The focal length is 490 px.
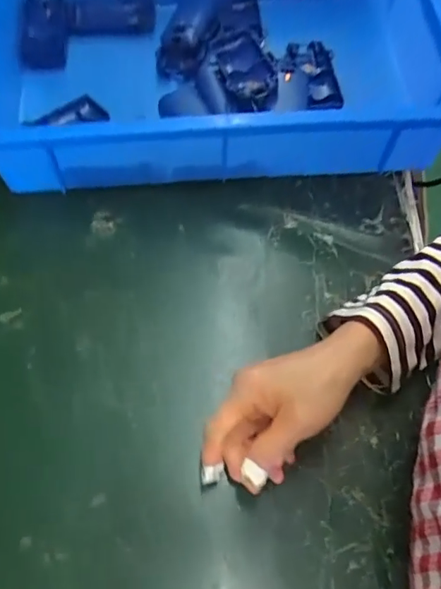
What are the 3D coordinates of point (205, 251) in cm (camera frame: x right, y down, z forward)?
(-1.4, -3.7, 45.2)

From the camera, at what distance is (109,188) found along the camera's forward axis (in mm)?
482

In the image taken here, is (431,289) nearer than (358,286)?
Yes

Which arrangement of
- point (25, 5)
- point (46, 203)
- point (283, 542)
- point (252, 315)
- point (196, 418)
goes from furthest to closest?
1. point (25, 5)
2. point (46, 203)
3. point (252, 315)
4. point (196, 418)
5. point (283, 542)

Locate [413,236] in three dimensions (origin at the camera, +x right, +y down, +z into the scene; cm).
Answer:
(17.9, -5.2, 46.6)

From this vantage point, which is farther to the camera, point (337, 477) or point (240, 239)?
point (240, 239)

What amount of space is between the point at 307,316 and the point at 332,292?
1.33 inches

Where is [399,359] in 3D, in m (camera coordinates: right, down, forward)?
(0.129, 0.048, 0.352)

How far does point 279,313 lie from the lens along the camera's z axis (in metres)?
0.43

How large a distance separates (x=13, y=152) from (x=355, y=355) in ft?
1.04

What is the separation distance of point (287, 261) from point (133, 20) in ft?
1.22

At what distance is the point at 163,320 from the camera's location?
16.54 inches

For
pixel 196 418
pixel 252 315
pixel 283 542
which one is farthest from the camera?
pixel 252 315

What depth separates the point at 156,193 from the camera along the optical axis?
19.19 inches

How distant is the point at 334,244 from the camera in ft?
1.51

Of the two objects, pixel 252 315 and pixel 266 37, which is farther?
pixel 266 37

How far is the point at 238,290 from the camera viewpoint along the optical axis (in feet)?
1.45

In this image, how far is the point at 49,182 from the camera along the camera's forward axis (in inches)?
18.50

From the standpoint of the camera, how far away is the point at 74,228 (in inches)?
18.11

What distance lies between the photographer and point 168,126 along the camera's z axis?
1.367 ft

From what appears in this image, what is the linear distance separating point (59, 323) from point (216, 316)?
0.438 feet

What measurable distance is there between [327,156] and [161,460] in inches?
12.09

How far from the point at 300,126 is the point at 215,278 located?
0.14 metres
